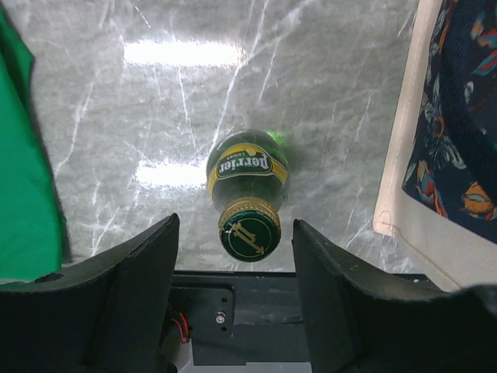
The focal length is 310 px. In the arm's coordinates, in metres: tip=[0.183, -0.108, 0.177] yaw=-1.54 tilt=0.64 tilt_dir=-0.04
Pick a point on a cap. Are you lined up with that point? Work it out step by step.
Cap: pixel (249, 221)
Going straight down, the gripper lands at: (235, 224)
Offset right in the picture ≈ 0.006 m
Offset up in the picture ≈ 0.008 m
Picture right, in the arm's axes = (cos(yaw), sin(yaw)) = (cos(-1.54), sin(-1.54)) = (0.031, -1.000)
Picture up, in the arm's axes = (-sin(yaw), cos(yaw)) = (1.000, 0.031)
Move = offset right * picture right + offset up * picture up = 0.006 * (0.031, -1.000) + 0.008 * (1.000, 0.031) = (0.008, -0.006) m
Target = tip + move = (0.183, -0.108) + (0.008, -0.006) = (0.191, -0.114) m
Length of the move = sqrt(0.008^2 + (-0.006)^2) = 0.010 m
Lined up (within 0.02 m)? 0.010 < 0.02, so yes
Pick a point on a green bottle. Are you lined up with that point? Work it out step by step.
Green bottle: pixel (247, 165)
Going straight down, the gripper lands at: (235, 224)
Offset right in the picture ≈ 0.007 m
Offset up in the picture ≈ 0.023 m
Picture right, in the arm's axes = (cos(yaw), sin(yaw)) = (cos(-1.54), sin(-1.54)) = (0.031, -1.000)
Picture up, in the arm's axes = (-sin(yaw), cos(yaw)) = (1.000, 0.031)
Move = offset right * picture right + offset up * picture up = 0.007 * (0.031, -1.000) + 0.023 * (1.000, 0.031) = (0.023, -0.006) m
Target = tip + move = (0.183, -0.108) + (0.023, -0.006) = (0.206, -0.114) m
Length of the move = sqrt(0.023^2 + (-0.006)^2) = 0.024 m
Lined up (within 0.02 m)? 0.024 >= 0.02, so no
